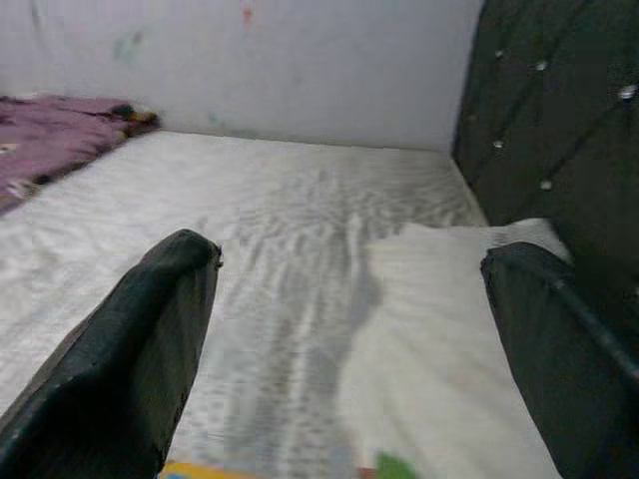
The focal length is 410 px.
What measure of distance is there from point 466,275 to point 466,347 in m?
0.12

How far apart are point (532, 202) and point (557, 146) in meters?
0.11

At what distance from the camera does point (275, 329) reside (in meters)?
0.63

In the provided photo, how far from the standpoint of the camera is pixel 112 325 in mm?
61

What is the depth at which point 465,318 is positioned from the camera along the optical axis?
0.42m

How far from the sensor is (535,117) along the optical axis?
75.1 cm

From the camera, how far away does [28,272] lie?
0.73m

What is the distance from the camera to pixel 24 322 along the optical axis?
2.033ft

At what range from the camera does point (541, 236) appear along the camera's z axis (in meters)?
0.61

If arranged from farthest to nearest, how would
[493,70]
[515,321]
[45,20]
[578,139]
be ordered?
[45,20] → [493,70] → [578,139] → [515,321]

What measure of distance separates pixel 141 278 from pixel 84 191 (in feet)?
3.63

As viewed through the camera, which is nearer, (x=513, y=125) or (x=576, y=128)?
(x=576, y=128)

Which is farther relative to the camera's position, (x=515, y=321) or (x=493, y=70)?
(x=493, y=70)

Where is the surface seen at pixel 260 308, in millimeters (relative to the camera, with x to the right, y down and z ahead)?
(-96, 120, 671)

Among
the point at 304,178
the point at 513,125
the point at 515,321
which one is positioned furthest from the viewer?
the point at 304,178

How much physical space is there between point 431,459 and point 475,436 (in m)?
0.04

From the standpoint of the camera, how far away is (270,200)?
1018 millimetres

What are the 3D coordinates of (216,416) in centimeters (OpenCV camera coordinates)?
(-12.5, 22.0, 49.7)

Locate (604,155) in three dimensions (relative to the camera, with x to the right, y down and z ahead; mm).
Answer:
(378, -106, 541)

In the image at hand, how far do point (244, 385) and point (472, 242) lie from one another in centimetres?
36.7

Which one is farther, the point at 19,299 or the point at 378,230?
the point at 378,230

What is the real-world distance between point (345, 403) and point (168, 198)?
2.497 ft

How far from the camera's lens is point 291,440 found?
47.8 centimetres
